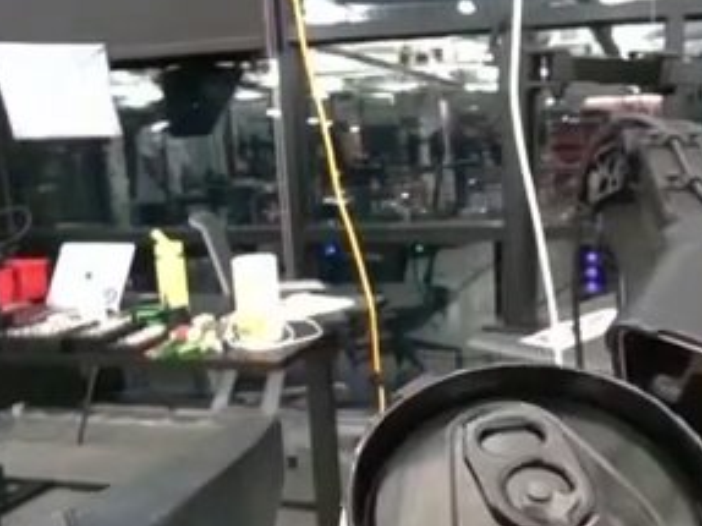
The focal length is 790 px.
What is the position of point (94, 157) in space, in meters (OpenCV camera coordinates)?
(-1.151, -0.474, 3.863)

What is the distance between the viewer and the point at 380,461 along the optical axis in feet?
0.374

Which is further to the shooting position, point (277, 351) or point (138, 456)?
point (138, 456)

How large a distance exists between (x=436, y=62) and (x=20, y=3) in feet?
5.712

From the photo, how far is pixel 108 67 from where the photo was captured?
141.48 inches

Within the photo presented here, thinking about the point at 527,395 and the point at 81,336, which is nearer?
the point at 527,395

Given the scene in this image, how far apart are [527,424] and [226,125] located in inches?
144.64

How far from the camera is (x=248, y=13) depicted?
3285 millimetres

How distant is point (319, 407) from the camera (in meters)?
2.179

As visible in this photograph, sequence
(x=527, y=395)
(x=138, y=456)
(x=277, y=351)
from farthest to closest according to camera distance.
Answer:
(x=138, y=456) > (x=277, y=351) > (x=527, y=395)

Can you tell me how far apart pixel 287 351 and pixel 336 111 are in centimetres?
194.1

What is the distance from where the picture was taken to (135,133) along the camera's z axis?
12.497ft

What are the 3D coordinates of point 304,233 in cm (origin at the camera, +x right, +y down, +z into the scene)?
(-18.4, -12.2, 348.5)

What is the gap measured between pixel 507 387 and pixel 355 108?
3.596m

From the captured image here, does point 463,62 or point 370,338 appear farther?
point 463,62

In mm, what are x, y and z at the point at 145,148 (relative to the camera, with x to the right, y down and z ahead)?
(-912, -516, 3809)

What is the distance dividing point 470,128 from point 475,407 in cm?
349.5

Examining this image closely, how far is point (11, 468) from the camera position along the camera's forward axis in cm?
330.1

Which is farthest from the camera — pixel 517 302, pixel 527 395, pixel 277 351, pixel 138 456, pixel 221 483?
pixel 138 456

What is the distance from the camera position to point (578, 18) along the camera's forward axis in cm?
331.8

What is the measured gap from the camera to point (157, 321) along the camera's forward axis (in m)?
2.202

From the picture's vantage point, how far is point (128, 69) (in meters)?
3.692

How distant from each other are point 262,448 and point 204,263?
270.7 centimetres
